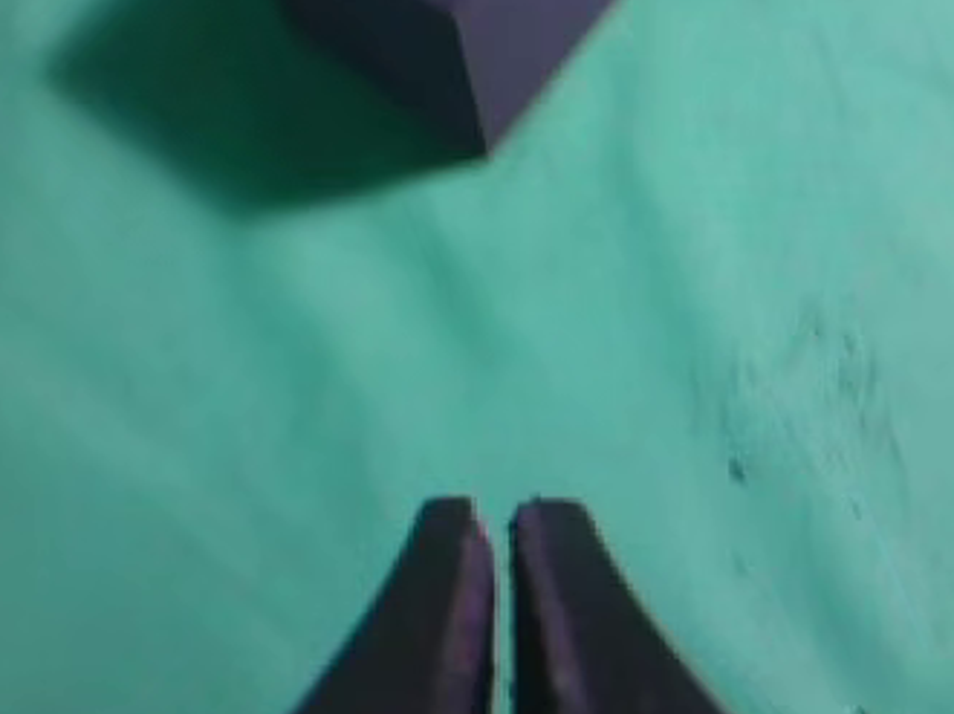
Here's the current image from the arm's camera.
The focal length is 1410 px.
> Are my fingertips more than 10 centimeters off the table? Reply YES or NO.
YES
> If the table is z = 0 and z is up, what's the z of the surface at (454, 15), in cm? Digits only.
8.1
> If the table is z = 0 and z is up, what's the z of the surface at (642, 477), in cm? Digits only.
0.0
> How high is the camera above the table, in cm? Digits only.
37.4
